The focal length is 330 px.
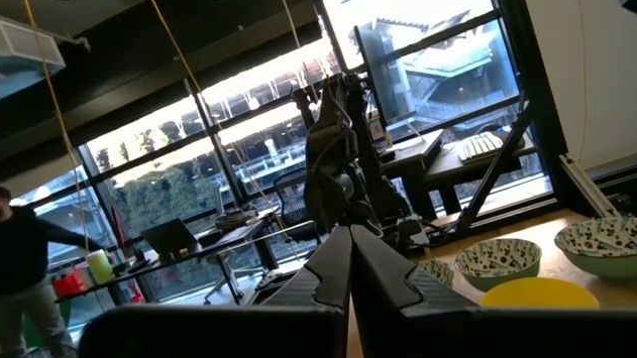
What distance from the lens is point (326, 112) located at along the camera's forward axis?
0.58 m

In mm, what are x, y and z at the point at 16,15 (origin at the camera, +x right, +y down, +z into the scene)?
(-2344, -1269, 2554)

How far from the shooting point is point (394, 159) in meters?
1.23

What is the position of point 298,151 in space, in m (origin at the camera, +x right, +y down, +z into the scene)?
(-0.200, -0.268, 3.241)

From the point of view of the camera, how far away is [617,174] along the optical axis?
68.8 centimetres

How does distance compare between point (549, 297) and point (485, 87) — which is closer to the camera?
point (549, 297)

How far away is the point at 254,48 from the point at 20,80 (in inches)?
77.87

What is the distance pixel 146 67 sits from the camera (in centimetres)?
300.0

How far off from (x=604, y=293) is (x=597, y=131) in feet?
8.48

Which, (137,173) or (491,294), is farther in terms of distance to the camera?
(137,173)

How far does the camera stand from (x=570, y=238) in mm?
488

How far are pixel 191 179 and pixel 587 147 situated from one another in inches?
136.59

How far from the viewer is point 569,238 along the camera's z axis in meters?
0.49

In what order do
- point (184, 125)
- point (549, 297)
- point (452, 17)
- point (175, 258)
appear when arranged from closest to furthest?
point (549, 297), point (175, 258), point (452, 17), point (184, 125)

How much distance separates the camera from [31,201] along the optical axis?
3462 mm

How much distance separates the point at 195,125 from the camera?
3307 millimetres

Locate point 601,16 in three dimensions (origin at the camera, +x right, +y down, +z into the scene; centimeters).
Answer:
(191.9, -110.4, 219.6)

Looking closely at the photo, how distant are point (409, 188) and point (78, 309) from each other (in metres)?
3.68

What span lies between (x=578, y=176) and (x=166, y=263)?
2.19 m

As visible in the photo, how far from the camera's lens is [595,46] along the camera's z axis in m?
2.22

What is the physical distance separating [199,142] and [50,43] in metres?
1.42

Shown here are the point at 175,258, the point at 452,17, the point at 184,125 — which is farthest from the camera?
the point at 184,125
